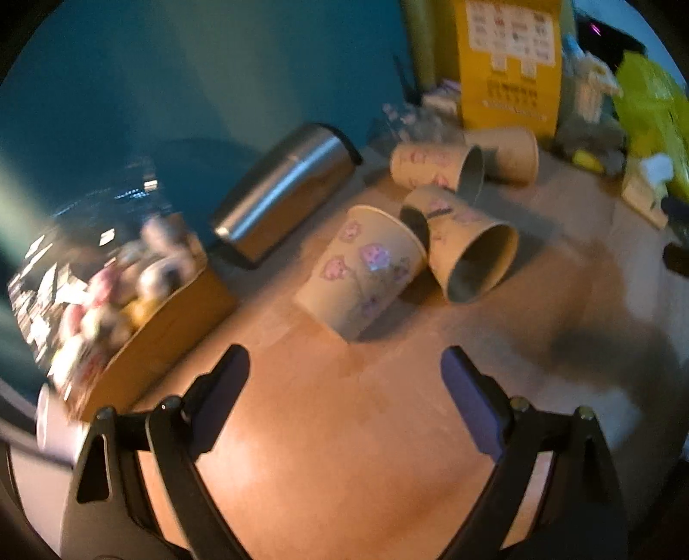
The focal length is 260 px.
Q1. Let's figure out how wide the floral paper cup at [374, 255] is.
A1. ~5.8 centimetres

Q2. Let me know the depth of the floral paper cup at [374, 255].
A2. ~16.7 centimetres

Q3. length the floral paper cup at [374, 255] please
A3. ~8.3 centimetres

Q4. need distance the floral paper cup at [374, 255] to the cardboard box at [199, 306]
A4. ~15.5 centimetres

